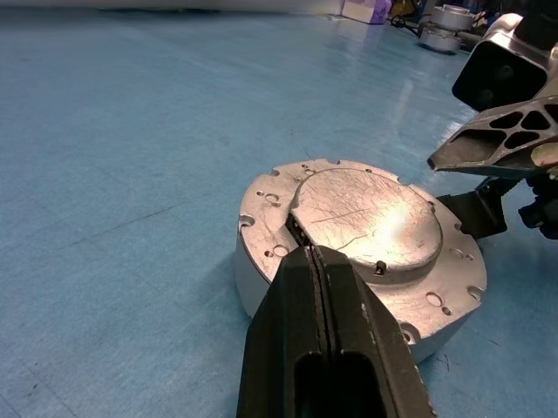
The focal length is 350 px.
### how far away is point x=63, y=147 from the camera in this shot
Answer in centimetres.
20.2

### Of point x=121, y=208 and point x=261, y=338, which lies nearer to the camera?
point x=261, y=338

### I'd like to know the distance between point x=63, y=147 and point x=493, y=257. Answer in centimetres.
26.0

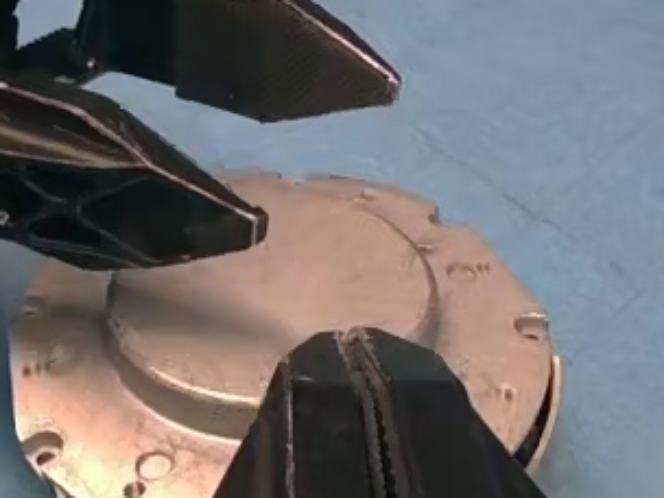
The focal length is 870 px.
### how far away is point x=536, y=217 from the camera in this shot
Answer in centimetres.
24.7

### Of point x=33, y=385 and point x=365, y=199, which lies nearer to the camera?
point x=33, y=385

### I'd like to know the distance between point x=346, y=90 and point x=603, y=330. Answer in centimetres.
9.5

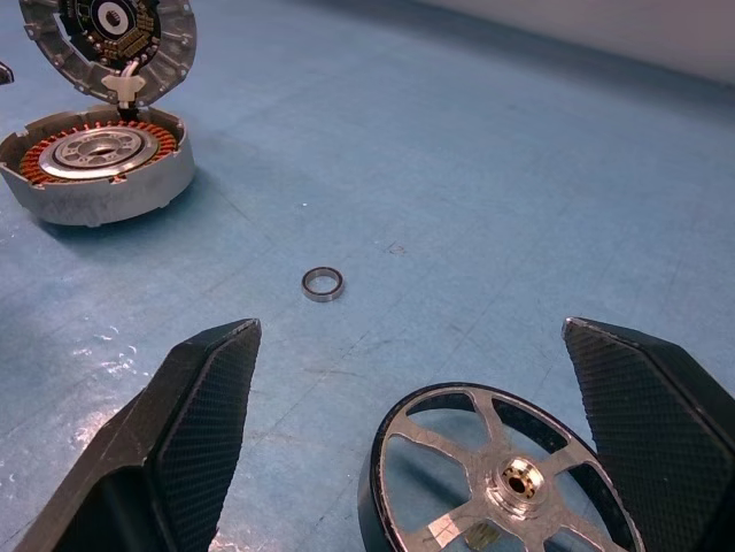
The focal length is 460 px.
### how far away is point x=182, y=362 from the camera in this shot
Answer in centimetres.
7.6

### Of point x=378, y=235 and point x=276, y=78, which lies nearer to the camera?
point x=378, y=235

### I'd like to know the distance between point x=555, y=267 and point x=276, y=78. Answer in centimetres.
31.1

